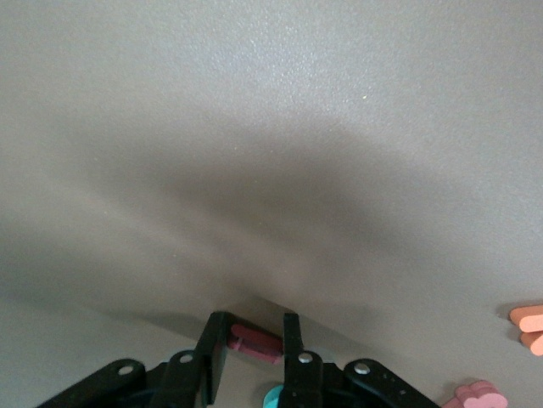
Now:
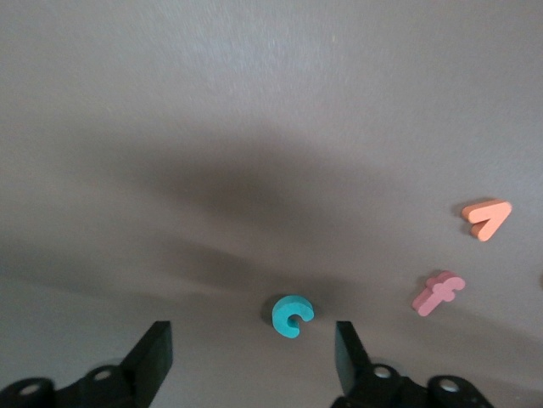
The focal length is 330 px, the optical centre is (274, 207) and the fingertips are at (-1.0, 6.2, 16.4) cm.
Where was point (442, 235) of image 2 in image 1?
[483, 336]
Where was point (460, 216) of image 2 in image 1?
[507, 318]
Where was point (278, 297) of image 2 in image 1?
[272, 384]
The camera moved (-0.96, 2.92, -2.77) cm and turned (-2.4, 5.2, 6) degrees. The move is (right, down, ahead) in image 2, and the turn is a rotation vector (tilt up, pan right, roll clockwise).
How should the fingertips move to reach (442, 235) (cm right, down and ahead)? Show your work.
Same point in image 1: (483, 336)
Lens distortion: small
With the camera's turn undone = (483, 336) rotated by (2.4, -5.2, -6) degrees = (451, 295)
Disparity in y = 295 - 235 = 60 px
Pixels from centre = 295 - 207 = 88 px
Depth = (focal length * move down - pixels from centre * move ahead) / disparity = (330 * 2.92 - 88 * (-2.77)) / 60 = (963.6 - (-243.76)) / 60 = 1207.36 / 60 = 20.1 cm
Right of the camera = (x - centre x) * depth / focal length = (442 - 274) * 20.1 / 330 = 10.2 cm
Down from the camera = (y - centre y) * depth / focal length = (235 - 207) * 20.1 / 330 = 1.7 cm
From the fingertips = (right, down, depth) - fingertips = (10.2, 1.7, 20.1) - (-1.0, 6.2, 16.4) = (11.2, -4.5, 3.7) cm
Between the fingers? no
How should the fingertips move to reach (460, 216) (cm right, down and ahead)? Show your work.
Same point in image 1: (507, 318)
Lens distortion: small
With the camera's turn undone = (507, 318) rotated by (2.4, -5.2, -6) degrees = (471, 275)
Disparity in y = 275 - 216 = 59 px
Pixels from centre = 275 - 207 = 68 px
Depth = (focal length * move down - pixels from centre * move ahead) / disparity = (330 * 2.92 - 68 * (-2.77)) / 59 = (963.6 - (-188.36)) / 59 = 1151.96 / 59 = 19.5 cm
Right of the camera = (x - centre x) * depth / focal length = (460 - 274) * 19.5 / 330 = 11.0 cm
Down from the camera = (y - centre y) * depth / focal length = (216 - 207) * 19.5 / 330 = 0.5 cm
From the fingertips = (right, down, depth) - fingertips = (11.0, 0.5, 19.5) - (-1.0, 6.2, 16.4) = (12.0, -5.7, 3.1) cm
Between the fingers? no
